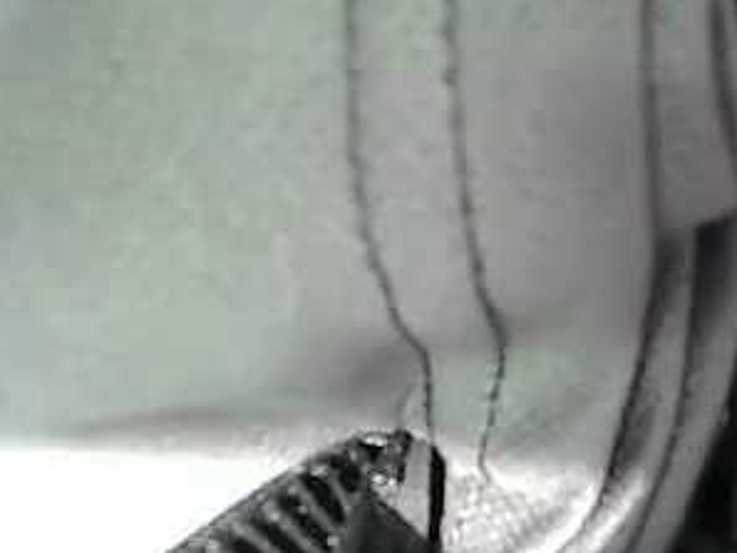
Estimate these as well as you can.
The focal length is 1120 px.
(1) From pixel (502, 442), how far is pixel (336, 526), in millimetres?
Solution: 23mm.
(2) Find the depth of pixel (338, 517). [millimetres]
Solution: 138mm.
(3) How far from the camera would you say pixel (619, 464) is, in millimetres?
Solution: 139mm.
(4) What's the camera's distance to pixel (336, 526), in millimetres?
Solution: 137mm.
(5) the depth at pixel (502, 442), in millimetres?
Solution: 142mm.
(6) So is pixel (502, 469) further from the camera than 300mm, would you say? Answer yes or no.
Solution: No.
